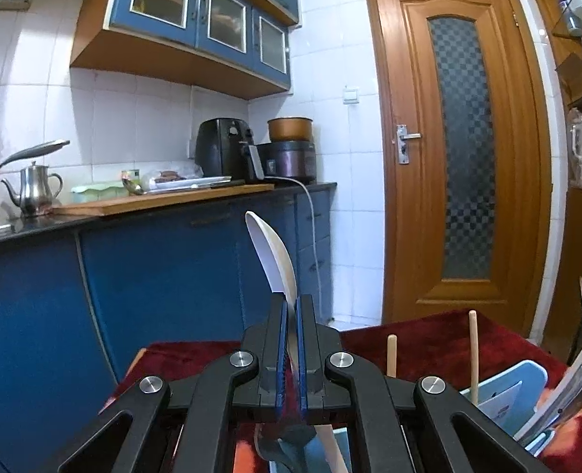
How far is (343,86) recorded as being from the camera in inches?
53.38

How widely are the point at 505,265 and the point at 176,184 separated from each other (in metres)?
1.444

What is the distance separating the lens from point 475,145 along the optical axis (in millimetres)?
1089

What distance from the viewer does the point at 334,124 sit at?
1.429 m

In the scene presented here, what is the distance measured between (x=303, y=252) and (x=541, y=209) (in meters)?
1.167

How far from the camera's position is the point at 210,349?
388 millimetres

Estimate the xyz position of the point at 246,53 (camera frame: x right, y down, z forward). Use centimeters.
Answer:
(-20.0, -80.9, 110.6)

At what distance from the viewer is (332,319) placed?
64.98 inches

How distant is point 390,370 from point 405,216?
4.048 feet

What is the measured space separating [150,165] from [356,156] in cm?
97.9

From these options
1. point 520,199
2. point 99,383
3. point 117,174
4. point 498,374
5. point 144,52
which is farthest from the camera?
point 520,199

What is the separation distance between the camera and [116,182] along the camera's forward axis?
85.9 centimetres

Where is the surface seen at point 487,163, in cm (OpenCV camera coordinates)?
(89.6, -32.6, 108.4)

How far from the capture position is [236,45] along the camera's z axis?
1.041 metres

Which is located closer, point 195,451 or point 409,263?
point 195,451

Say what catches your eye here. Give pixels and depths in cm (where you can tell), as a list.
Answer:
- kettle (34, 185)
- wooden door (462, 146): 111.7 cm
- light blue utensil box (521, 397)
- blue kitchen counter (159, 261): 62.0 cm
- white plastic spoon (272, 254): 12.3 cm

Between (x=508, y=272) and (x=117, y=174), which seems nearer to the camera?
(x=117, y=174)

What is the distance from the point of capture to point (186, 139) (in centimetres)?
126.1
